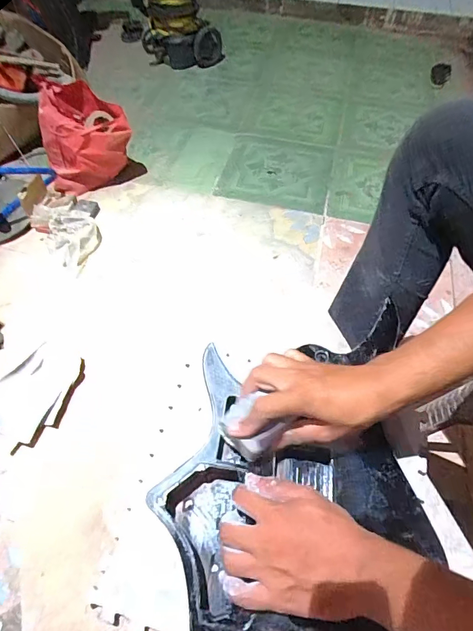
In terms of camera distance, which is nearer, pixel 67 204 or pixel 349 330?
pixel 349 330

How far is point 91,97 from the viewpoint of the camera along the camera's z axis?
1185 millimetres

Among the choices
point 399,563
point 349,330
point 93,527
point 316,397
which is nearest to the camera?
point 399,563

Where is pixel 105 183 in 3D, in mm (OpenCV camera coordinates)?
(-450, -454, 1313)

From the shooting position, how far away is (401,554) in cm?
29.4

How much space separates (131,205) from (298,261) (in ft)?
1.922

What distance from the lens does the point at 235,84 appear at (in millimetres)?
1715

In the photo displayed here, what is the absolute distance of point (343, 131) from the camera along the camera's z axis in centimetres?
150.5

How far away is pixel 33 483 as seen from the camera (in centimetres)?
44.2

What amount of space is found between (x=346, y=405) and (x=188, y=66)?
1911 mm

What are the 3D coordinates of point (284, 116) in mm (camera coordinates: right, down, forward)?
(194, -812, 1564)

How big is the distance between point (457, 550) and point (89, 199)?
49.89 inches

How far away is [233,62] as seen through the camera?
5.884ft

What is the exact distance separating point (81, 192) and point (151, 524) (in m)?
1.185

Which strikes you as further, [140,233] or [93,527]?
[140,233]

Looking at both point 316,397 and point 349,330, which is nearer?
point 316,397

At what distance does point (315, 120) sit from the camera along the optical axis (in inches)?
61.48

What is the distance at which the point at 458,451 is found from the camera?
0.850 m

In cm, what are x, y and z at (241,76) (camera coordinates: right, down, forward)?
(2.2, -110.3, 176.5)

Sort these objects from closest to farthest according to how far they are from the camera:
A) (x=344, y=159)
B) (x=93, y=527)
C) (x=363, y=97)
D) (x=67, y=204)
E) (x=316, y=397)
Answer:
(x=316, y=397)
(x=93, y=527)
(x=67, y=204)
(x=344, y=159)
(x=363, y=97)

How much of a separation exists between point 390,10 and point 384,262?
2.098 m

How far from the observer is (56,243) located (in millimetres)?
1085

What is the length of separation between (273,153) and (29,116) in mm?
837
